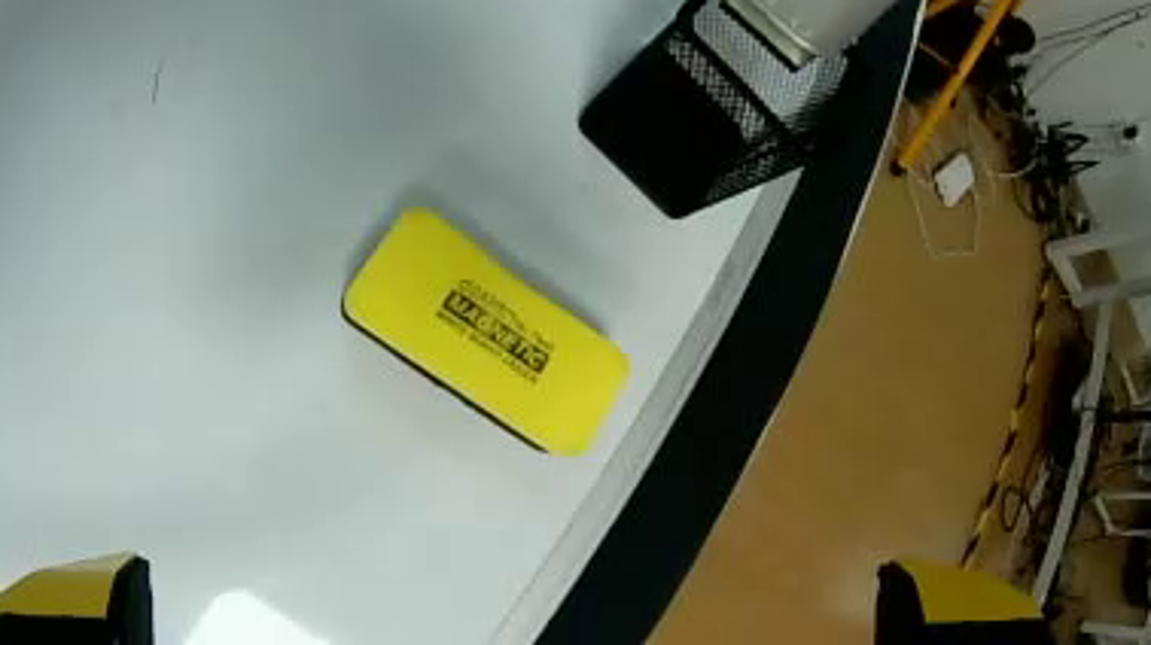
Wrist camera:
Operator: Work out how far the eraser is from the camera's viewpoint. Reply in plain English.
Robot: From where the picture was taken, the eraser is about 241 millimetres away.
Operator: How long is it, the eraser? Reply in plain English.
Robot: A ruler laid along the eraser would read about 113 millimetres.
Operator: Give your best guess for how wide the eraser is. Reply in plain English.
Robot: The real-world width of the eraser is close to 51 millimetres.
